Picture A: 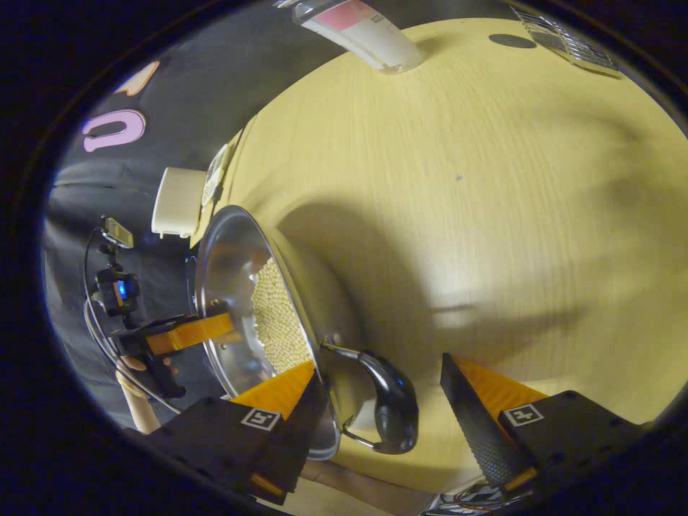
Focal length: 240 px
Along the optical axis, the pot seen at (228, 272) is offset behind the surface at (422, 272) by 14.6 centimeters.
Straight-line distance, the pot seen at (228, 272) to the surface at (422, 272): 26.3 centimeters.
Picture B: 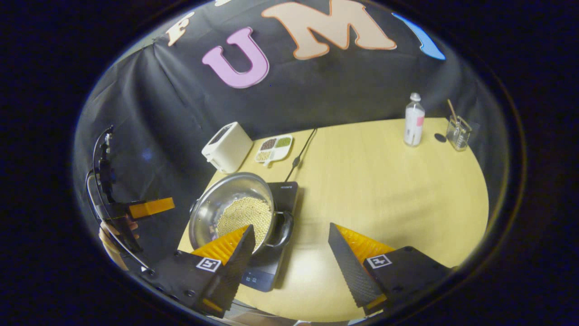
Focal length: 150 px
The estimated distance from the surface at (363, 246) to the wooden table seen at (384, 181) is 30.6 centimeters.
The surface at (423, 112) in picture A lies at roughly 14.9 centimeters from the camera.
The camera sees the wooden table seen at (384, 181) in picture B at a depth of 32.4 centimeters.
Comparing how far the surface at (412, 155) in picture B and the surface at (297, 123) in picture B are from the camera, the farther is the surface at (297, 123) in picture B.
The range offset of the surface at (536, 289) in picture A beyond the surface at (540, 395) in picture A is 4.2 centimeters.
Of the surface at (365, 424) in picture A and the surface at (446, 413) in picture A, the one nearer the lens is the surface at (446, 413) in picture A.
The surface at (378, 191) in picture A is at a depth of 17.6 centimeters.
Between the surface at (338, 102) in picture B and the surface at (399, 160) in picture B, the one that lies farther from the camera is the surface at (338, 102) in picture B.
